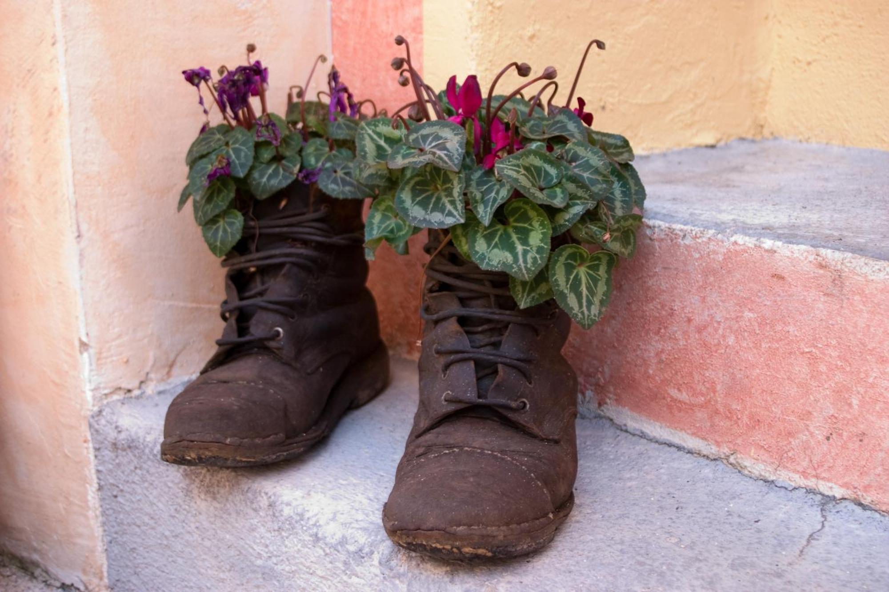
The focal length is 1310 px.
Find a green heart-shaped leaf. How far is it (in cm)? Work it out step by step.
Location: (510, 240)
Edge pixels: (460, 239), (551, 236)
Size in pixels = sqrt((551 - 460)^2 + (239 - 236)^2) = 91 px
Real size ≈ 6.0 cm
Depth = focal length * real size / size in pixels = 1310 * 6.0 / 91 = 86.4 cm
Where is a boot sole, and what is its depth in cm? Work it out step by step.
Location: (290, 448)
Edge pixels: (164, 460), (388, 377)
Size in pixels = sqrt((388 - 164)^2 + (460 - 377)^2) = 239 px
Real size ≈ 17.7 cm
Depth = focal length * real size / size in pixels = 1310 * 17.7 / 239 = 97.0 cm
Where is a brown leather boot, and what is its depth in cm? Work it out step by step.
Location: (484, 423)
Edge pixels: (479, 556), (492, 274)
Size in pixels = sqrt((492 - 479)^2 + (556 - 274)^2) = 282 px
Real size ≈ 18.9 cm
Depth = focal length * real size / size in pixels = 1310 * 18.9 / 282 = 87.8 cm
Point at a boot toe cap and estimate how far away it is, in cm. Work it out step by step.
Location: (465, 494)
Edge pixels: (388, 498), (548, 492)
Size in pixels = sqrt((548 - 388)^2 + (498 - 492)^2) = 160 px
Real size ≈ 9.9 cm
Depth = focal length * real size / size in pixels = 1310 * 9.9 / 160 = 81.1 cm
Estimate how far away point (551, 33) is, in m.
1.102
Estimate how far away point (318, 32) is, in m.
1.173
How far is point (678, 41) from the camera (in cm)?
122.0
